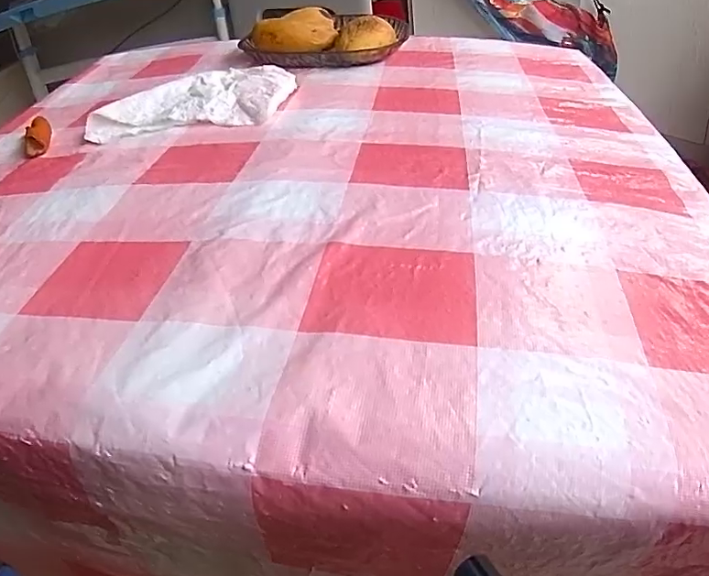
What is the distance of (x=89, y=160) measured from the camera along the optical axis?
30.6cm

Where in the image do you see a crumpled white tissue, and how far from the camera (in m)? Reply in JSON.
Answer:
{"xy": [191, 99], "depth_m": 0.349}

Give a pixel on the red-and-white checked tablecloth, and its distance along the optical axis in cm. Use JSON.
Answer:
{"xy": [282, 312], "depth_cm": 18.0}

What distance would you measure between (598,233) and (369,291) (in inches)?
4.12

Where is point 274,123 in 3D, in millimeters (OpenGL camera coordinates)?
(-44, 100, -327)

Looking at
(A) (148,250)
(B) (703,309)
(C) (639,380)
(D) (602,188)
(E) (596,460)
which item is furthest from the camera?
(D) (602,188)

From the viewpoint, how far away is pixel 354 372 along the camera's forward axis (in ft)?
0.51

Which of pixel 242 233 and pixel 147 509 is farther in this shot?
pixel 242 233

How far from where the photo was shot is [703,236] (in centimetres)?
22.0

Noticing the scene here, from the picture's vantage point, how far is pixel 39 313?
18.6 cm

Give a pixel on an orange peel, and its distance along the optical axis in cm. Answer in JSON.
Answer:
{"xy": [37, 137], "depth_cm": 32.8}

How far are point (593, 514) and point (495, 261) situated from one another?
100mm

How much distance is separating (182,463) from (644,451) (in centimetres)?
12.2

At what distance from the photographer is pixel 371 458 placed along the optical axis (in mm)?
132

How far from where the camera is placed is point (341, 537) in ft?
0.45

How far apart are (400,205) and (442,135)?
0.292ft

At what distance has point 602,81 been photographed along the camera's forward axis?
407 mm

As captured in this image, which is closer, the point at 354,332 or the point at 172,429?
the point at 172,429

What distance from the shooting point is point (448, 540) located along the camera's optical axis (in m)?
0.13

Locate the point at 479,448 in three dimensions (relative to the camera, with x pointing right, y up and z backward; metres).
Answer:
(0.032, -0.038, -0.133)
